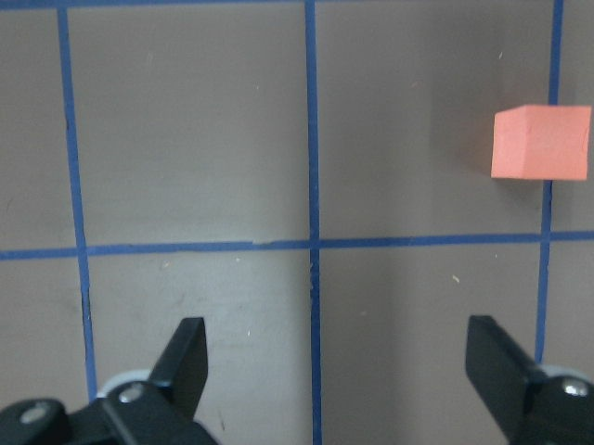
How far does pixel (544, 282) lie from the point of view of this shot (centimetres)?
45.8 centimetres
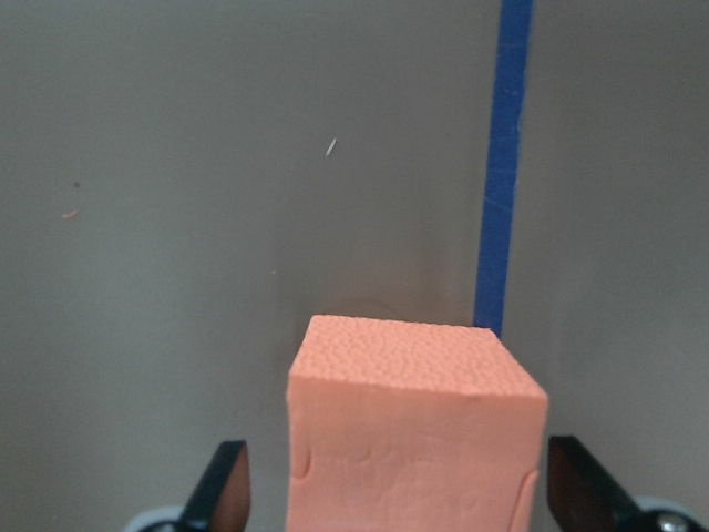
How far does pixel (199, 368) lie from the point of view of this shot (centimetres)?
17.7 centimetres
